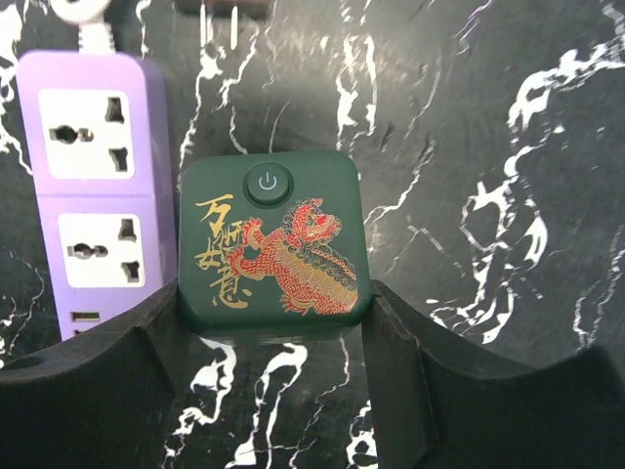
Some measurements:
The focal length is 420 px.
- Give the depth of the surface at [145, 30] relative to the camera.
- Somewhere near 18.3 cm.
- Give the depth of the surface at [403, 154] relative to the camera.
- Somewhere near 21.2 cm.
- Give the depth of the surface at [384, 51] relative to the camera.
- Somewhere near 19.6 cm.
- Give the depth of the surface at [104, 50] relative to the camera.
- Somewhere near 17.3 cm.
- Give the depth of the surface at [572, 108] relative to the camera.
- Somewhere near 21.3 cm.
- Give the depth of the surface at [577, 19] relative to the camera.
- Somewhere near 20.0 cm.
- depth of the surface at [565, 162]
- The surface at [565, 162] sits about 22.1 cm away.
